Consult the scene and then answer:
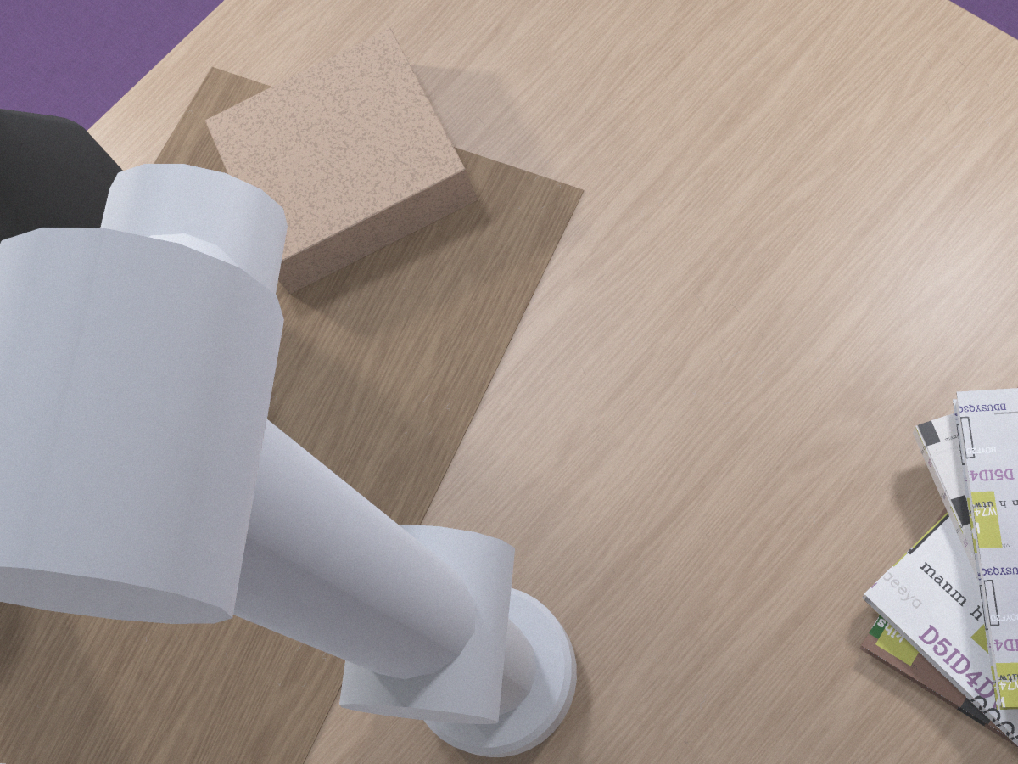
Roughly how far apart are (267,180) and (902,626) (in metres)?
0.546

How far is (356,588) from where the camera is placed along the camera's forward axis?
0.440 metres

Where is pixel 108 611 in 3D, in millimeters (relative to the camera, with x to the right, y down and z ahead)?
(-112, 64, 338)

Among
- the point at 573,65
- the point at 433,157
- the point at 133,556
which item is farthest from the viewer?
the point at 573,65

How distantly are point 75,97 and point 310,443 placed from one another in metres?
1.150

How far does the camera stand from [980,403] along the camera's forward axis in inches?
29.50

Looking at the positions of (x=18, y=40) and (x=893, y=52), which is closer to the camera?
(x=893, y=52)

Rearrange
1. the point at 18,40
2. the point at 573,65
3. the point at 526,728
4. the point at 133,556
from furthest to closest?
the point at 18,40 > the point at 573,65 > the point at 526,728 > the point at 133,556

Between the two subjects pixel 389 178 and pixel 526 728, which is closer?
pixel 526 728

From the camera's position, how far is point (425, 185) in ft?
2.902

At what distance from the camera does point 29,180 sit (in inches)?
26.70

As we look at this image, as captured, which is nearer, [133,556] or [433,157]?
[133,556]

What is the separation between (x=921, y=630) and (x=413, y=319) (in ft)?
1.354

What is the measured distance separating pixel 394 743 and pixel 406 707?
24.4 cm

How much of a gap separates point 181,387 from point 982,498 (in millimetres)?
567

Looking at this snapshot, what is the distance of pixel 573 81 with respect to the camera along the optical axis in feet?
3.124

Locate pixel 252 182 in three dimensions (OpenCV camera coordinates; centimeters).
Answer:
(-19.3, -15.0, 91.1)

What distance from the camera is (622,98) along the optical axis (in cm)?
93.9

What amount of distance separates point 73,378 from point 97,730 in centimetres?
61.7

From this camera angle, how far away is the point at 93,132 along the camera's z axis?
1.016 m

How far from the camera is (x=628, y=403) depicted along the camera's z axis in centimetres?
85.1

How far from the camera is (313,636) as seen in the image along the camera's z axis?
1.499 feet

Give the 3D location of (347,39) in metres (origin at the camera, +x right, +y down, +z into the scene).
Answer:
(-0.134, -0.284, 1.004)
